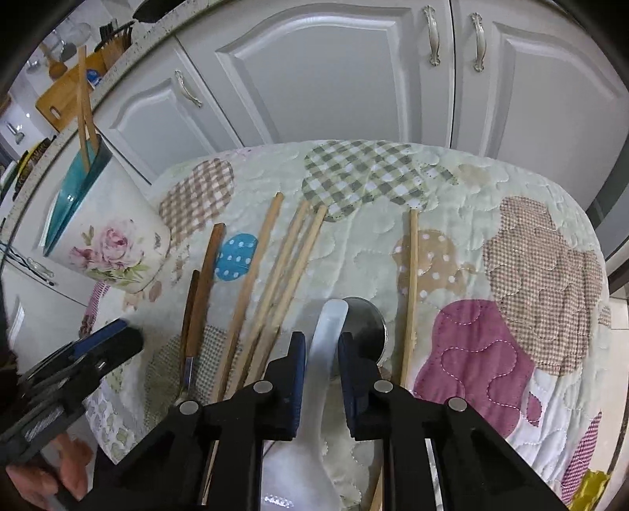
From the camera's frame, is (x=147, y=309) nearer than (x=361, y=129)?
Yes

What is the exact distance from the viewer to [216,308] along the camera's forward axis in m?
0.165

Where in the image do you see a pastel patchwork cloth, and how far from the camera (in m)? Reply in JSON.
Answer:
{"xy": [511, 275], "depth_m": 0.116}

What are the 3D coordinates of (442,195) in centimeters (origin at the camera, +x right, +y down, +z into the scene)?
(9.0, -6.0, 15.0)

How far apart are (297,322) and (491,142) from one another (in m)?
0.466

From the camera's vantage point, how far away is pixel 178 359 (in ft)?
0.511

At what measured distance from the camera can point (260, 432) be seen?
2.42 inches

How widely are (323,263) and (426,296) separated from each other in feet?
0.221

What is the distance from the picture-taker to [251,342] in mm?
145

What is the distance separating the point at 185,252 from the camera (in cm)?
20.1

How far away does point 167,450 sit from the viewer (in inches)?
1.87

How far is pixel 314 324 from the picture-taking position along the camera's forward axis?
14.1 centimetres

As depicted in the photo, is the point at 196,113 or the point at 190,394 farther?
the point at 196,113

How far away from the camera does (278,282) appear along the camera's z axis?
0.158m

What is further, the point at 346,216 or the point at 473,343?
the point at 346,216

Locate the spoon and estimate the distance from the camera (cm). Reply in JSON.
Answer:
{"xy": [314, 393], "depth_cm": 11.1}

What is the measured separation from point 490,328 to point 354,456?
4.04 inches

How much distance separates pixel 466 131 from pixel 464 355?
0.412 metres

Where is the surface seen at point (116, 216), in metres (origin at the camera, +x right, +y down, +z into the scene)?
(-0.165, -0.052, 0.144)
